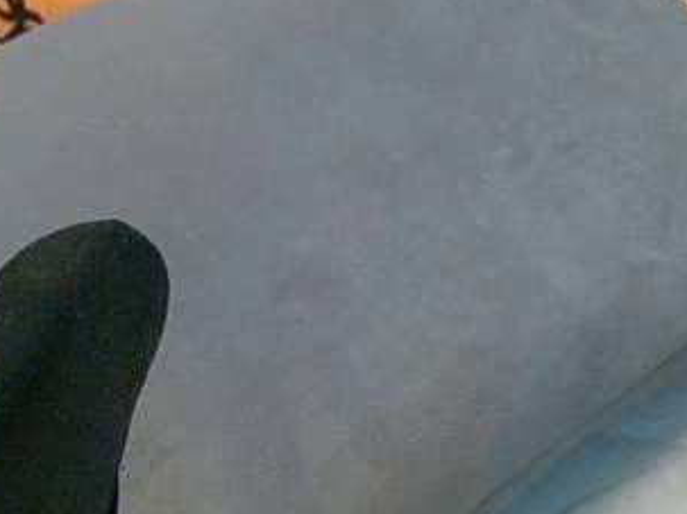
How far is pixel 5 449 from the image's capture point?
0.216 feet

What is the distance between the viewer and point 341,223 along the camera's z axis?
228 millimetres

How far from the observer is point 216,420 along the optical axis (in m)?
0.208

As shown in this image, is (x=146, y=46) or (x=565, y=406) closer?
(x=565, y=406)

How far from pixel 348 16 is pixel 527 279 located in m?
0.092

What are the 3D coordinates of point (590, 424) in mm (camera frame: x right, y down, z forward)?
(65, 44, 243)

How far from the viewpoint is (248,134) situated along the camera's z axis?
0.239 metres

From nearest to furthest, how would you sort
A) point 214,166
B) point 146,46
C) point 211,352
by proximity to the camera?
point 211,352 < point 214,166 < point 146,46

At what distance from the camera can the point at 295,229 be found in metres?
0.226

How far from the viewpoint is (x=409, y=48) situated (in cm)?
25.4

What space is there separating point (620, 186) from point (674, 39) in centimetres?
6.0

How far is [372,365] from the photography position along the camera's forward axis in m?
0.216

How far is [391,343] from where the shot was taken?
0.714 feet

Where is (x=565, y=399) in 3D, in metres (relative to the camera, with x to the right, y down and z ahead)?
(0.056, 0.036, 0.231)

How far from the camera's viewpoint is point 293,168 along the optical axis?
0.768 ft

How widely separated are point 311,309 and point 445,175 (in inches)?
1.98

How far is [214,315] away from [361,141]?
60 millimetres

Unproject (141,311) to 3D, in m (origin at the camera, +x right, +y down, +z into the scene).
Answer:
(-0.021, 0.006, 0.098)

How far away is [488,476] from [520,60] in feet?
0.373

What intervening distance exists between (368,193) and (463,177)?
0.025 m

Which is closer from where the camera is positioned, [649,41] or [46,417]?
[46,417]

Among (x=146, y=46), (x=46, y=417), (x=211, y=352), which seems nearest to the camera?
(x=46, y=417)

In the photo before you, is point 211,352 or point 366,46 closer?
point 211,352
